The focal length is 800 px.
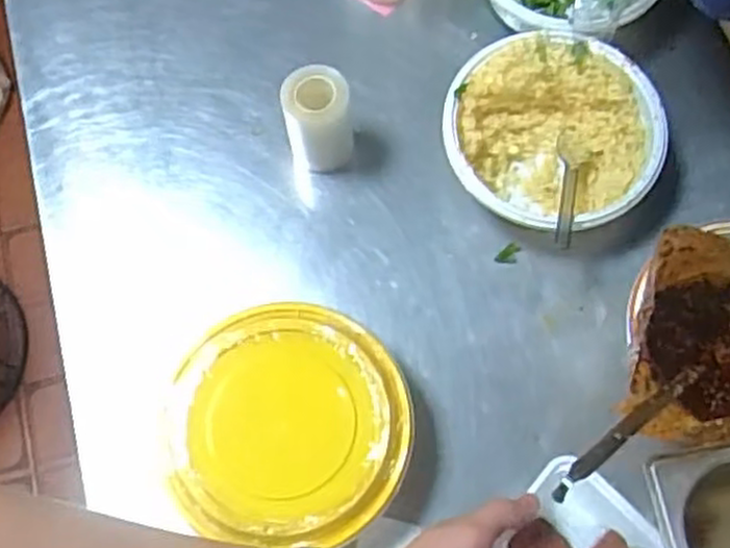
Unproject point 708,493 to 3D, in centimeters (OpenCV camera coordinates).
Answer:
(24.4, 15.6, 55.5)

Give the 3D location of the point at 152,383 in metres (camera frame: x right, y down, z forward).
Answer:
(-0.172, 0.089, 0.661)

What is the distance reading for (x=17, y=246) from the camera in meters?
1.524

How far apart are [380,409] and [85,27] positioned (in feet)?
1.473

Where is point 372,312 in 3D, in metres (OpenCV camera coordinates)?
(0.006, 0.030, 0.635)

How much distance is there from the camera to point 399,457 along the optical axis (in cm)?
52.5

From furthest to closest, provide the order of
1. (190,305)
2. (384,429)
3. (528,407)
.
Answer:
(190,305) → (528,407) → (384,429)

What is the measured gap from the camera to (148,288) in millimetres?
675

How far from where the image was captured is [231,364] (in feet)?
1.825

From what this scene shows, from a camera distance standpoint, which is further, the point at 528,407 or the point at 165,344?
the point at 165,344

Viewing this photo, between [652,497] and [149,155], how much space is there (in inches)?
18.75

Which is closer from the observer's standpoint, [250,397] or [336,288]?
[250,397]

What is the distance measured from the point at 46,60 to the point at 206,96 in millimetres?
145

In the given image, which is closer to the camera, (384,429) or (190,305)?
(384,429)

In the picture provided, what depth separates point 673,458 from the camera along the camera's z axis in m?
0.493

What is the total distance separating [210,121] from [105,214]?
0.386 ft

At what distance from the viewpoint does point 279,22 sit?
0.727 meters

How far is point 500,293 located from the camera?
2.082 feet

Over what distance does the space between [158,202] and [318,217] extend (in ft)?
0.439

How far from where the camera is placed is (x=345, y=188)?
673 millimetres

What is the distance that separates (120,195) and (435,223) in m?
0.263

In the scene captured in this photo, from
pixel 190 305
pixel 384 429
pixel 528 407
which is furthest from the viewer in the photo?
pixel 190 305

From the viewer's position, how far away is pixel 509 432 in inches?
23.51
